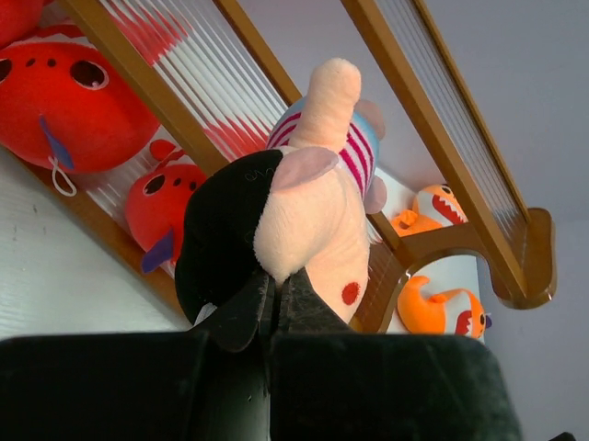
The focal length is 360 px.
The surface at (22, 186) appears at a camera distance of 12.2 in.
Between the surface at (18, 330) and the surface at (20, 51), the one more in the foreground is the surface at (20, 51).
The photo places the surface at (511, 367) at a depth of 34.4 in.
In this image, the depth of the surface at (387, 267) is roughly 15.2 in.
